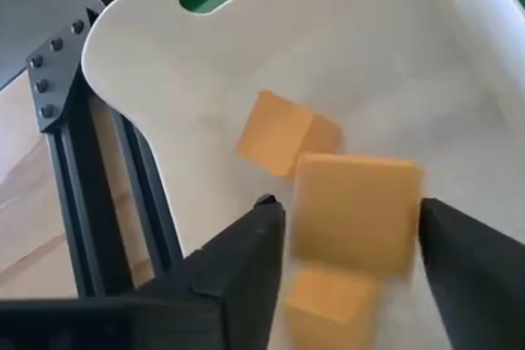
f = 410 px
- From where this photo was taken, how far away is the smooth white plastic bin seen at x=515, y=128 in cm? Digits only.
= 16.7
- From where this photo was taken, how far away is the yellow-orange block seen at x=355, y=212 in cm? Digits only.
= 10.4
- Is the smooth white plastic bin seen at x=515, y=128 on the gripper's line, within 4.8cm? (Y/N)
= N
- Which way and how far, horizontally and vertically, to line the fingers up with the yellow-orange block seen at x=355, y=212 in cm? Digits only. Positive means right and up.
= [0.0, 0.3]
